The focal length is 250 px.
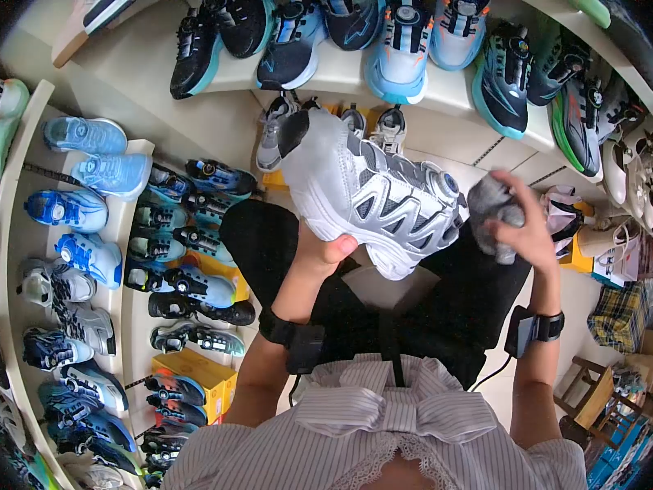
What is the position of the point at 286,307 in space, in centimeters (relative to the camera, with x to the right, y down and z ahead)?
(-4.6, 7.2, 28.2)

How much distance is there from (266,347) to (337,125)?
0.259 meters

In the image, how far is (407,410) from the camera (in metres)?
0.184

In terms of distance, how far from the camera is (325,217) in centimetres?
18.9

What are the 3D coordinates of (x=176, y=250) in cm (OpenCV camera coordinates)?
(-48.6, 1.7, 70.8)

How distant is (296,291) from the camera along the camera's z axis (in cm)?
27.3

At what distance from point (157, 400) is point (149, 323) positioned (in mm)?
293

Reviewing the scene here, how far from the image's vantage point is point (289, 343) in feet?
0.931

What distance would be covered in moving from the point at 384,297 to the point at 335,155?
40.2 cm

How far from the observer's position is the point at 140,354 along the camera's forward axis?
0.689 meters

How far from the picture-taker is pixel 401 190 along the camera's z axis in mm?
194

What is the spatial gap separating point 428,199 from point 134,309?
3.062ft

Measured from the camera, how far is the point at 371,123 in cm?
71.4

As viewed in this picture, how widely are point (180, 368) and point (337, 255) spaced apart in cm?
95.9

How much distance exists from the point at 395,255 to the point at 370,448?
0.653 feet

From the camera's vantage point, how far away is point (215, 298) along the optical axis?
2.224 ft

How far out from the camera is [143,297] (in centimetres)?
70.8

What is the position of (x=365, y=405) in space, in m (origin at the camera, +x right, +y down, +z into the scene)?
(0.036, 0.144, 0.192)
